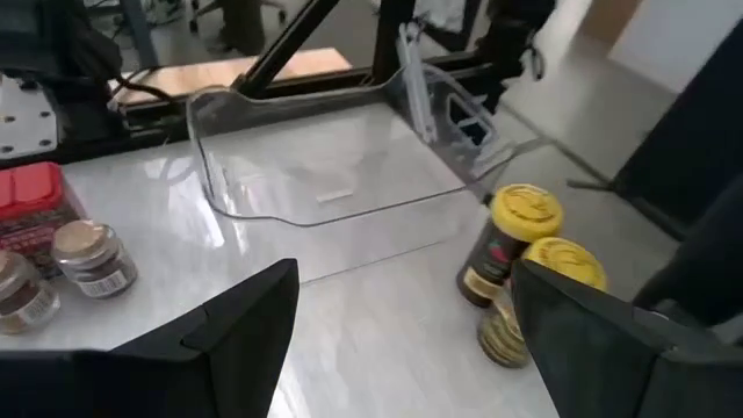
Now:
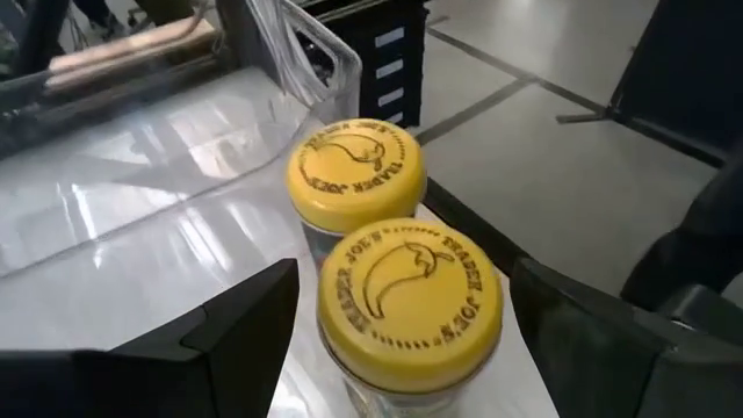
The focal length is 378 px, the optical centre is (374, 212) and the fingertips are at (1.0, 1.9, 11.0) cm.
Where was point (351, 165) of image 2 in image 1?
[530, 208]
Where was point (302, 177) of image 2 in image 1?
[506, 208]
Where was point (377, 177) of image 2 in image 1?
[545, 218]
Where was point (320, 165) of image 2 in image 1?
[516, 205]
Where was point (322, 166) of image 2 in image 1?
[516, 205]
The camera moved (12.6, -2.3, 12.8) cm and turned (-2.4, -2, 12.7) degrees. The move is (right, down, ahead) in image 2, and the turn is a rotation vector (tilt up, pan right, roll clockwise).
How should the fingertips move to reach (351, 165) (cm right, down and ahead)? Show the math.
In image 1: (530, 208)
Lens distortion: small
With the camera's turn undone = (530, 208) rotated by (2.4, 2, -12.7) degrees = (540, 156)
Disparity in x = 540 - 351 = 189 px
Pixels from centre = 540 - 374 = 166 px
Depth = (focal length * move right - pixels from centre * move ahead) / disparity = (378 * 12.6 - 166 * 12.8) / 189 = (4762.8 - 2124.8) / 189 = 2638 / 189 = 14.0 cm
Right of the camera = (x - centre x) * depth / focal length = (351 - 374) * 14.0 / 378 = -0.9 cm
Down from the camera = (y - centre y) * depth / focal length = (165 - 212) * 14.0 / 378 = -1.7 cm
From the fingertips = (right, down, depth) - fingertips = (-0.9, -1.7, 14.0) - (1.0, 1.9, 11.0) = (-1.9, -3.6, 3.0) cm
If I closed now, would that point be between the fingertips? no
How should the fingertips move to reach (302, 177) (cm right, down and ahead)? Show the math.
In image 1: (506, 208)
Lens distortion: small
With the camera's turn undone = (506, 208) rotated by (2.4, 2, -12.7) degrees = (515, 161)
Disparity in x = 515 - 302 = 213 px
Pixels from centre = 515 - 374 = 141 px
Depth = (focal length * move right - pixels from centre * move ahead) / disparity = (378 * 12.6 - 141 * 12.8) / 213 = (4762.8 - 1804.8) / 213 = 2958 / 213 = 13.9 cm
Right of the camera = (x - centre x) * depth / focal length = (302 - 374) * 13.9 / 378 = -2.6 cm
Down from the camera = (y - centre y) * depth / focal length = (177 - 212) * 13.9 / 378 = -1.3 cm
From the fingertips = (right, down, depth) - fingertips = (-2.6, -1.3, 13.9) - (1.0, 1.9, 11.0) = (-3.6, -3.2, 2.9) cm
If I closed now, would that point be between the fingertips? no
